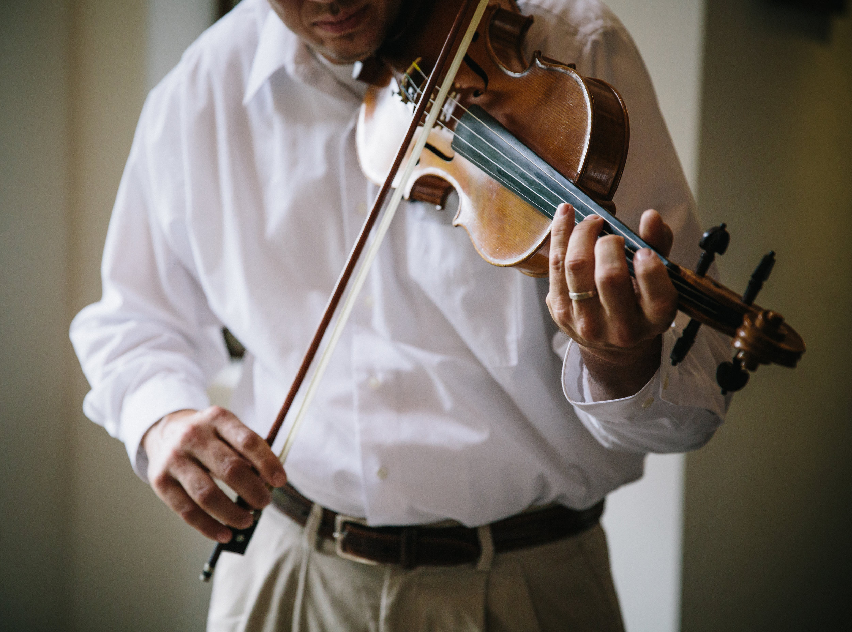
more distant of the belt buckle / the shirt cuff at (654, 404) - The belt buckle
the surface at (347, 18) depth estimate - 33 inches
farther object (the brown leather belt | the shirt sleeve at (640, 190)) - The brown leather belt
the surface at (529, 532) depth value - 37 inches
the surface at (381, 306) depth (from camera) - 37 inches
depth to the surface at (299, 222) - 39 inches
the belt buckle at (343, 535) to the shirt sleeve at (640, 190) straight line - 19 inches
